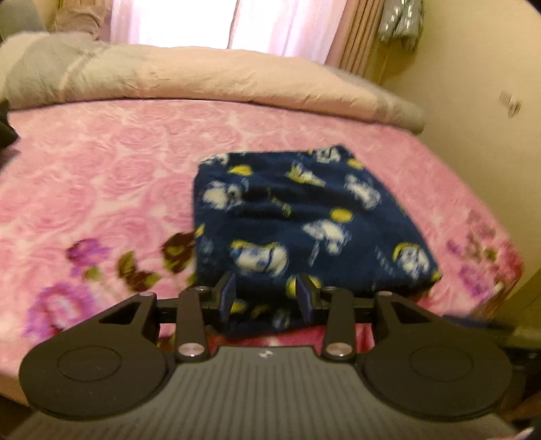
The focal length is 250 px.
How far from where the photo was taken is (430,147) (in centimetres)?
168.7

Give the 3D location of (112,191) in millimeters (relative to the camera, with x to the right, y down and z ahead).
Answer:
(-240, -38, 334)

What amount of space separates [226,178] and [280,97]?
59.6cm

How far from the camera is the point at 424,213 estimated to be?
0.484m

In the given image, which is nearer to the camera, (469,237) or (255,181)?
(255,181)

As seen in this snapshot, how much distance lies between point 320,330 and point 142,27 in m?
2.083

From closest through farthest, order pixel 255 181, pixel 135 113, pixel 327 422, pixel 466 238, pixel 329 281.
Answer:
pixel 327 422, pixel 329 281, pixel 255 181, pixel 466 238, pixel 135 113

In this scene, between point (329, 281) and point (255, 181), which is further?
point (255, 181)

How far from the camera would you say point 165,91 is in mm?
651

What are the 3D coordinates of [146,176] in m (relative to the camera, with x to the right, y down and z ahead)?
(-0.201, -0.066, 0.381)

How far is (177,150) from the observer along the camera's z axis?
1.532 feet

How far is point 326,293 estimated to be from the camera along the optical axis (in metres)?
0.098

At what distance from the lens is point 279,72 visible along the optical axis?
820 mm

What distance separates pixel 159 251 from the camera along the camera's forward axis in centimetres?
27.7

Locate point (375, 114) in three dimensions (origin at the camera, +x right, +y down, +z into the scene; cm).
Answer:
(44.3, -41.4, 89.3)

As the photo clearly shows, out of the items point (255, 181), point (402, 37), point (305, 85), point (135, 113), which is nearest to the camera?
point (255, 181)

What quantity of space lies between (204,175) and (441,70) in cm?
216.0

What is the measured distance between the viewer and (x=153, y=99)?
65.5cm

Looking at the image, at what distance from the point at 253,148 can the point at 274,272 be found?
14.50 inches

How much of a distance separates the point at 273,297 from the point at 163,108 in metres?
0.627

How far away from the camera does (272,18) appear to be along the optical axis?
147.9cm

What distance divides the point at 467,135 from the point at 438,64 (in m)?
0.660

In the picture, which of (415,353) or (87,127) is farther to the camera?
(87,127)
